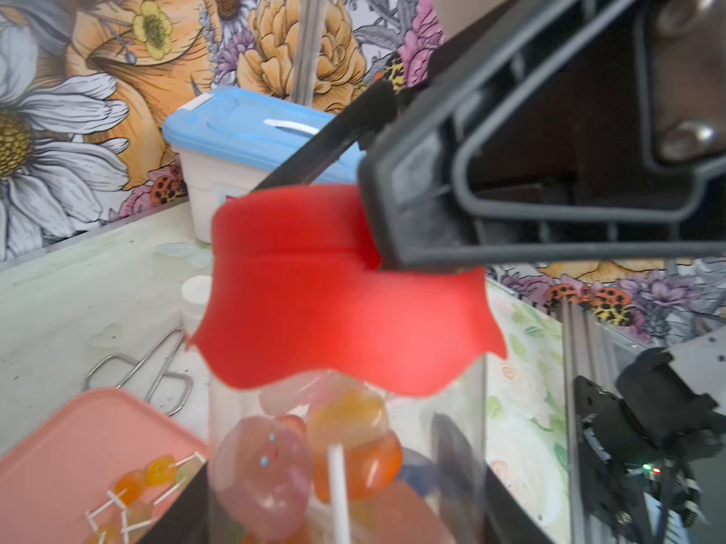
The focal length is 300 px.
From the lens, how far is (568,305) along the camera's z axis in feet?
2.189

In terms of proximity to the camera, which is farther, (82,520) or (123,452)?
(123,452)

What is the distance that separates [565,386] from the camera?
0.499m

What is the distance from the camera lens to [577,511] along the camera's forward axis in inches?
14.42

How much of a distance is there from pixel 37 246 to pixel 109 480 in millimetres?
369

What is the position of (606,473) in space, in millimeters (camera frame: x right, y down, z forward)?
(297, 231, 398)

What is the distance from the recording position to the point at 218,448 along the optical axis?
0.238 ft

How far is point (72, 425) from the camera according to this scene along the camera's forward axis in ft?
0.902

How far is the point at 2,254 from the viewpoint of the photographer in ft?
1.276

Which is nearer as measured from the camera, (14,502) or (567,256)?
(567,256)

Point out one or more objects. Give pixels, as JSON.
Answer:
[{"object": "clear plastic jar", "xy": [343, 470]}, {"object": "soft red lid", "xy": [335, 292]}]

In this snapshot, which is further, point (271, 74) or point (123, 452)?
point (271, 74)

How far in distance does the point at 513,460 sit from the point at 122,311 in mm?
514

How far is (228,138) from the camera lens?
15.10 inches

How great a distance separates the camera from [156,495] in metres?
0.258

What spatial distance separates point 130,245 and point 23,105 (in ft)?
0.637

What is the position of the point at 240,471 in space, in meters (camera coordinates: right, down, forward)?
(-0.027, 0.041, 0.066)
